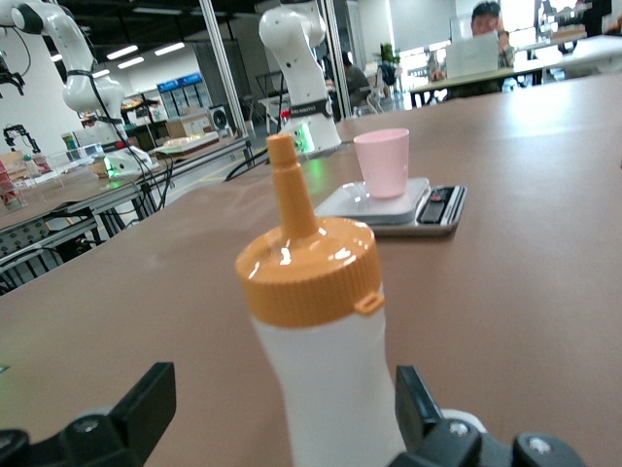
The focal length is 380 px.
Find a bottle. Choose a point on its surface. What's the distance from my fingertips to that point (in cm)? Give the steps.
Where the fingertips would meet: pixel (288, 372), depth ≈ 16.4 cm
Bottle: pixel (330, 380), depth ≈ 14.6 cm
Ahead = object depth - fingertip depth = 14.6 - 16.4 = -1.8 cm
Right of the fingertips ≈ 1.8 cm
Down from the fingertips ≈ -0.3 cm
Straight-line distance = sqrt(ahead^2 + right^2 + down^2) = sqrt((-1.8)^2 + 1.8^2 + (-0.3)^2) = 2.6 cm
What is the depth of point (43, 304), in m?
0.542
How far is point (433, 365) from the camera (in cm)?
28.3
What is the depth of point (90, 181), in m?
1.729
